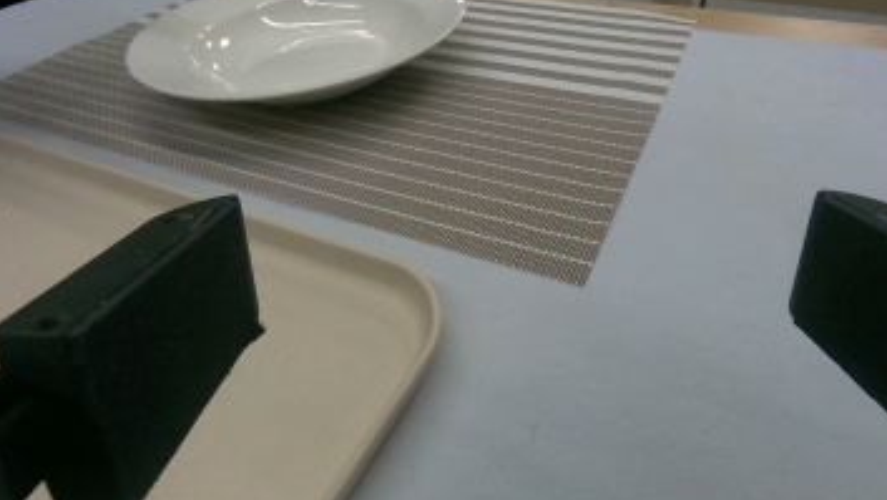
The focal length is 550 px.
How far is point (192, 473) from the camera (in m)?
0.164
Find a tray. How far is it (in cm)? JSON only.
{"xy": [302, 413], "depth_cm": 17.8}
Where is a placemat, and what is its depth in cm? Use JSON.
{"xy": [471, 157], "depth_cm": 28.7}
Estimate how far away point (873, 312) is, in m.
0.070
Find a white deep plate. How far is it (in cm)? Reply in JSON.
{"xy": [290, 38], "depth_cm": 40.1}
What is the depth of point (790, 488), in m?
0.151
